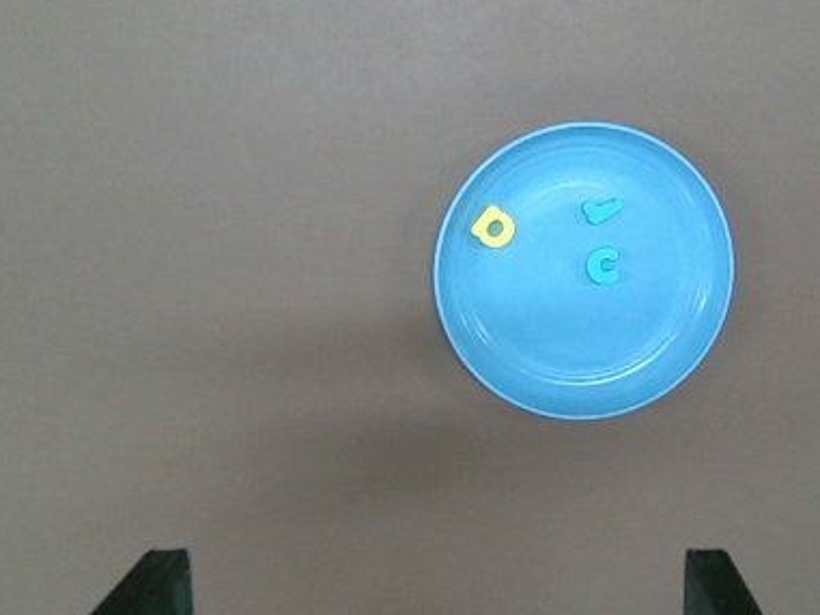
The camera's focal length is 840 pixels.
- relative position of the blue plate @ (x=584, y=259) wrt fingertips in gripper coords
- The move is 0.071 m to the right, 0.023 m up and 0.402 m forward.
